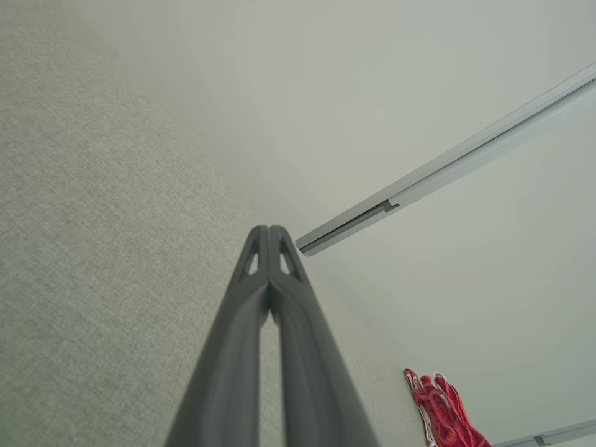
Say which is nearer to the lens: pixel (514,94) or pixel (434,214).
pixel (514,94)
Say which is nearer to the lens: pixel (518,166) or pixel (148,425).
pixel (148,425)
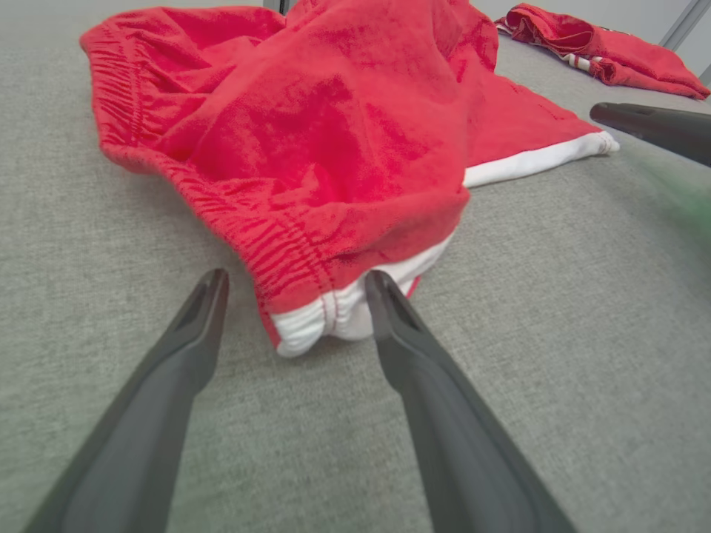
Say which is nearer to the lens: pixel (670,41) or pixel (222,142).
pixel (222,142)
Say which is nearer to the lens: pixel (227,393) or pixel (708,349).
pixel (227,393)
